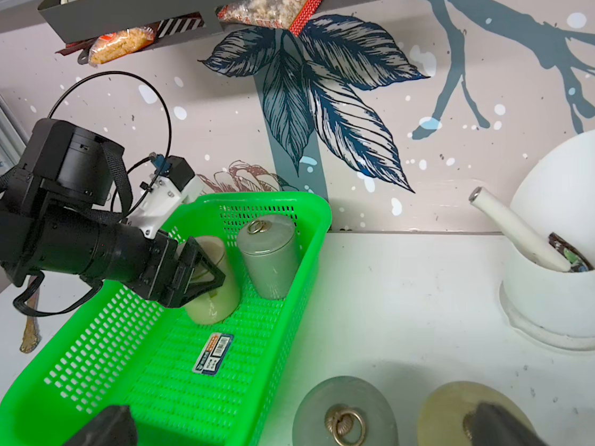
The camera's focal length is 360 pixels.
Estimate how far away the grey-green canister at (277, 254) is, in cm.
47.0
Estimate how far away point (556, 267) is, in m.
0.334
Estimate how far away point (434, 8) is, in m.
0.435
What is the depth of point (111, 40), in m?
0.370
